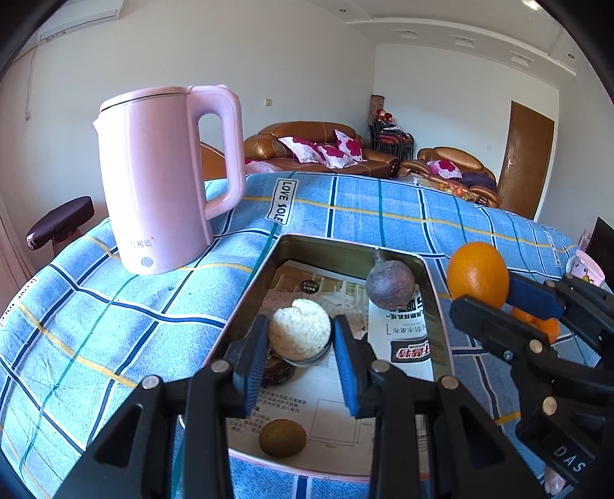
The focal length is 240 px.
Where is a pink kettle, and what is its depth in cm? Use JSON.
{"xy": [169, 177], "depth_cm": 21.7}
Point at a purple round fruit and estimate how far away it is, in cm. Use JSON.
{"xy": [390, 283], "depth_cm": 19.3}
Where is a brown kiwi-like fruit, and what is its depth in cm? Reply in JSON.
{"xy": [283, 438], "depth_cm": 10.4}
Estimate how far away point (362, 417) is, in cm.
6.5
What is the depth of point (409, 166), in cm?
290.7
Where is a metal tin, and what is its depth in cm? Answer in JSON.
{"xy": [265, 265], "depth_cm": 19.5}
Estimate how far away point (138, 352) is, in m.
0.155
